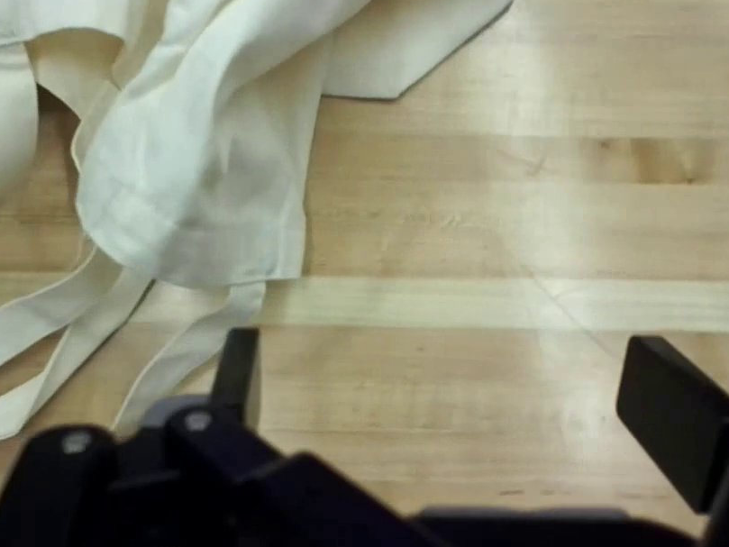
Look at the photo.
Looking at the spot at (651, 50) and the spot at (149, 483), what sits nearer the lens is the spot at (149, 483).
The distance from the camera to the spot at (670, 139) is 14.7 inches.
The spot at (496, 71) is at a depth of 14.7 inches.
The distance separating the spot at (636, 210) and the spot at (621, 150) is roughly 1.3 inches.
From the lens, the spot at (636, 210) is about 14.5 inches away.
